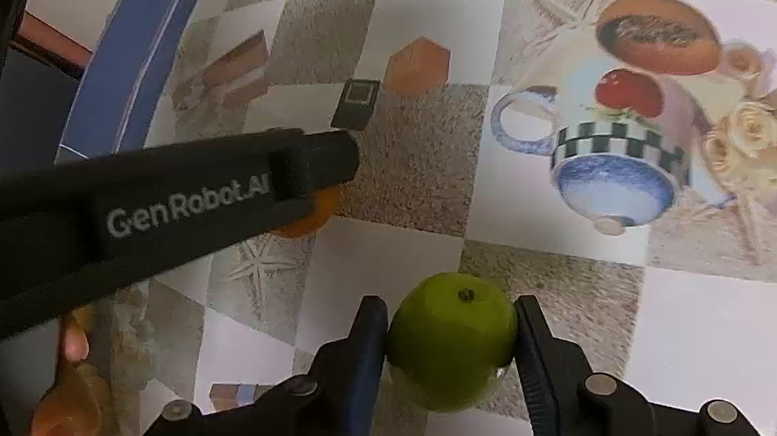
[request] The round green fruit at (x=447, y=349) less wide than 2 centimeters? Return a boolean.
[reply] False
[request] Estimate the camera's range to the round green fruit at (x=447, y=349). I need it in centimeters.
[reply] Around 9.7 centimeters.
